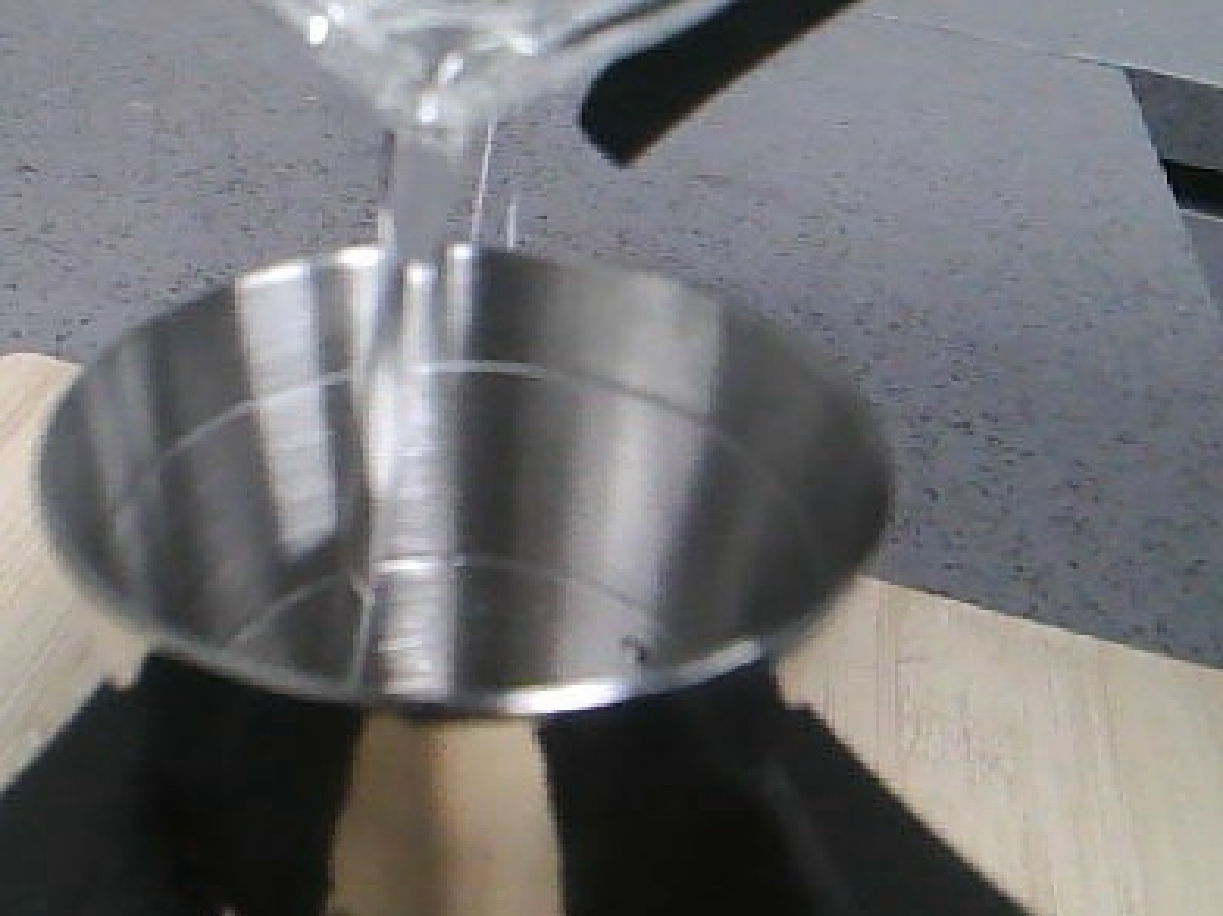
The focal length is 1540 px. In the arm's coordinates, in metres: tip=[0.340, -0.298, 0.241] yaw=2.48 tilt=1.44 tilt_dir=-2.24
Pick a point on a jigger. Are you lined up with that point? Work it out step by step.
Jigger: pixel (430, 764)
Going straight down, the gripper lands at: (443, 710)
Error right in the picture ≈ -0.005 m
Error up in the picture ≈ -0.036 m
Picture right, in the arm's axes = (cos(yaw), sin(yaw)) = (cos(2.48), sin(2.48)) = (-0.789, 0.614)
Picture up, in the arm's axes = (-sin(yaw), cos(yaw)) = (-0.614, -0.789)
Move = error right * picture right + error up * picture up = -0.005 * (-0.789, 0.614) + (-0.036) * (-0.614, -0.789) = (0.026, 0.025) m
Goal = tip + move = (0.340, -0.298) + (0.026, 0.025) = (0.366, -0.273) m
Distance to move = sqrt(0.026^2 + 0.025^2) = 0.036 m
Lined up (within 0.02 m)? 0.036 >= 0.02, so no
